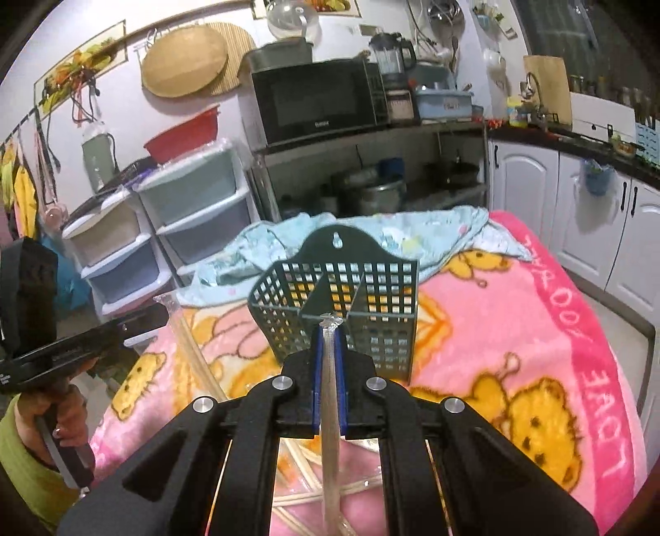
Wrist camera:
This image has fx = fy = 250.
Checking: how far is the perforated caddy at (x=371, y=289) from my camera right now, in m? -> That's 0.290 m.
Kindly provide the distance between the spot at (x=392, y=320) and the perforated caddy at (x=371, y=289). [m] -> ~0.079 m
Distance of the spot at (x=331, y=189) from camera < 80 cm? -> Nope.
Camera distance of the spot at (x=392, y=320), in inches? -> Somewhere near 8.4 in.
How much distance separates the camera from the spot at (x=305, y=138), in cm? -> Its depth is about 71.8 cm.
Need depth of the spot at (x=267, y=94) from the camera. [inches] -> It's 23.9 in away.
